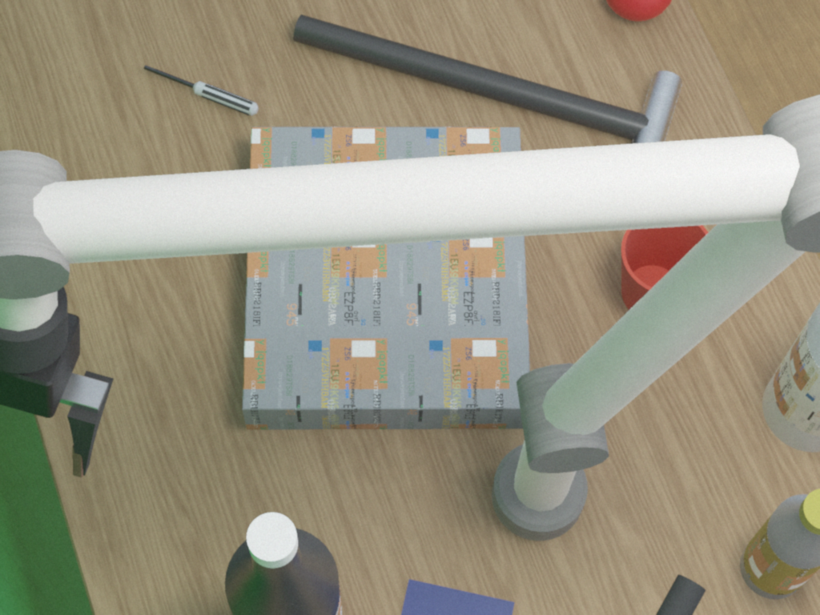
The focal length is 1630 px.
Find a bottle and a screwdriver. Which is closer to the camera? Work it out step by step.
Bottle: at (282, 572), depth ~ 100.4 cm
Screwdriver: at (214, 94), depth ~ 143.1 cm
Comparison: 100.4 < 143.1
Closer to the camera: bottle
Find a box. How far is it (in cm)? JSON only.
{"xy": [384, 308], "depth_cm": 131.3}
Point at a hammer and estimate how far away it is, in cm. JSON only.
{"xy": [501, 82], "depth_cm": 142.6}
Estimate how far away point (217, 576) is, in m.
1.27
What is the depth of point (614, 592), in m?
1.28
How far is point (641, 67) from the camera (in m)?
1.46
